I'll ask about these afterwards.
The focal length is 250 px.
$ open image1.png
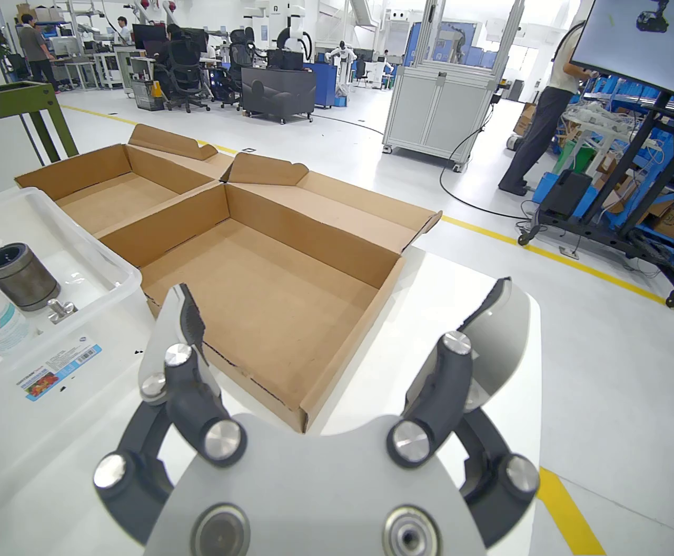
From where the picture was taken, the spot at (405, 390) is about 0.9 ft away.
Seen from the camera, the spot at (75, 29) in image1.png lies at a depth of 12.9 ft.
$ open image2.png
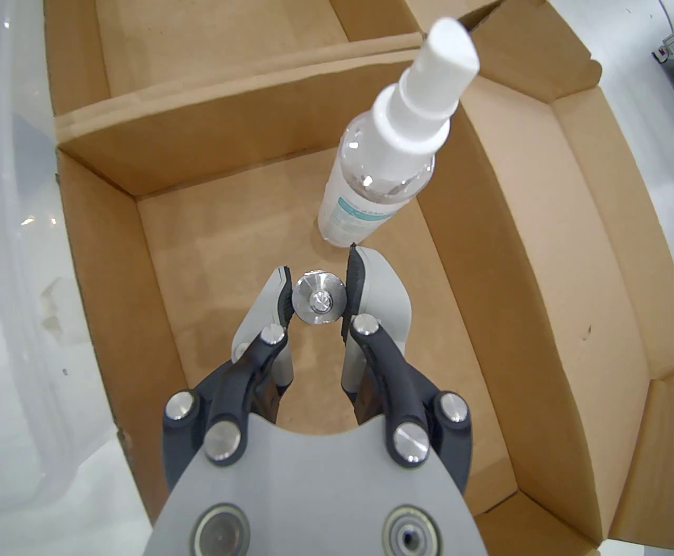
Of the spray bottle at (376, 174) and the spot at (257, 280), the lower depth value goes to the spray bottle at (376, 174).
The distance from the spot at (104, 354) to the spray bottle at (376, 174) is 0.4 ft.
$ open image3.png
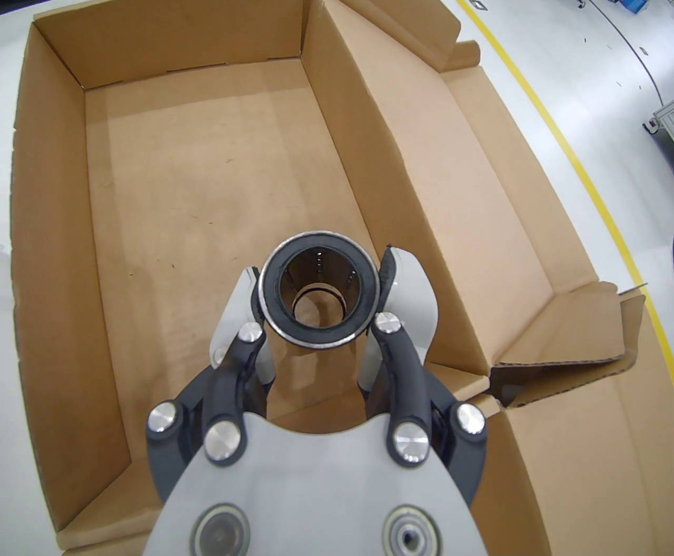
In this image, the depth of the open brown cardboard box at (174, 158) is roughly 0.7 ft.
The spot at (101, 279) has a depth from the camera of 0.6 ft.
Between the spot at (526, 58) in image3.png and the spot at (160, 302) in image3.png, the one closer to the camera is the spot at (160, 302) in image3.png.
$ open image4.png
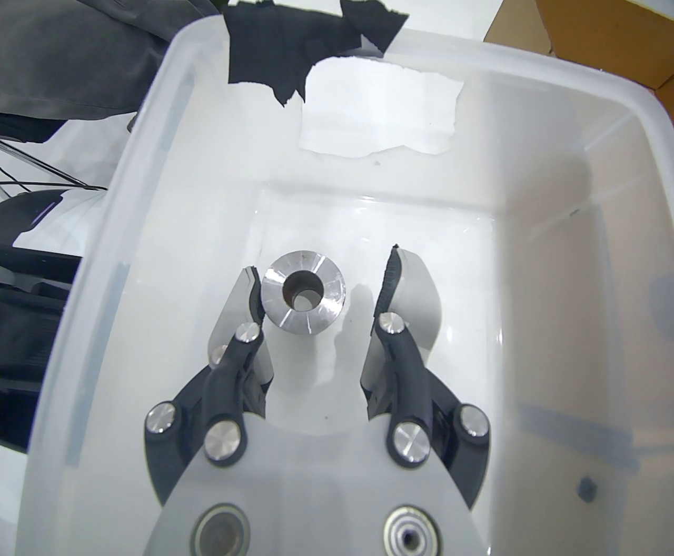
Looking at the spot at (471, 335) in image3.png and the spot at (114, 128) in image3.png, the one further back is the spot at (114, 128) in image3.png.
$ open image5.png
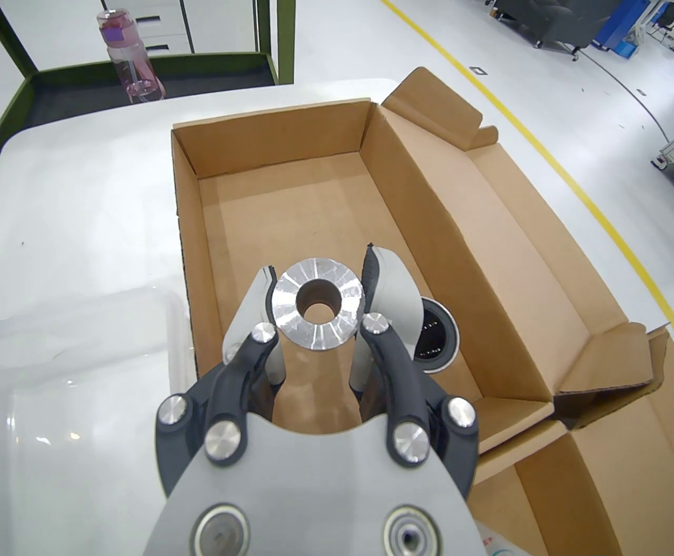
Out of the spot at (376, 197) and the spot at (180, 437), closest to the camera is the spot at (180, 437).
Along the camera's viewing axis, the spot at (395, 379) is 0.2 ft out.
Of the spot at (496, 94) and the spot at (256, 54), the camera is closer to the spot at (256, 54).
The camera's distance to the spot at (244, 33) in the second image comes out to 0.7 ft.
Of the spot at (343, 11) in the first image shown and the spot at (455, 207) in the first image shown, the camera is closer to the spot at (455, 207) in the first image shown.
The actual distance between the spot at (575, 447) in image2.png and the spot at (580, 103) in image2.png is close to 1.1 ft.
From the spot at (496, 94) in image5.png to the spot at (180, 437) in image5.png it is 7.8 ft.
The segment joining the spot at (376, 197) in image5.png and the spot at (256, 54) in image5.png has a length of 2.3 ft.
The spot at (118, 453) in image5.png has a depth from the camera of 0.6 ft.
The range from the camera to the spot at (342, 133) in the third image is 0.7 ft.
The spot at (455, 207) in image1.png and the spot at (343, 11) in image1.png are 20.3 ft apart.
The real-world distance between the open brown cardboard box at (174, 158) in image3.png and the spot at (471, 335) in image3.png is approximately 0.8 ft.
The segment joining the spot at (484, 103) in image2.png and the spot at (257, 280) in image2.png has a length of 0.6 ft.
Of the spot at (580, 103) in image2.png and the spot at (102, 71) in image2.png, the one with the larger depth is the spot at (580, 103) in image2.png.
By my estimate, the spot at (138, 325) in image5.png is 0.7 ft from the camera.
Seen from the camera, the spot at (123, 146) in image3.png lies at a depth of 0.7 ft.
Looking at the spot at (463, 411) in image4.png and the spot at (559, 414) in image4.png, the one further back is the spot at (559, 414) in image4.png.
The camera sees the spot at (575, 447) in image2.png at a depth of 0.4 ft.
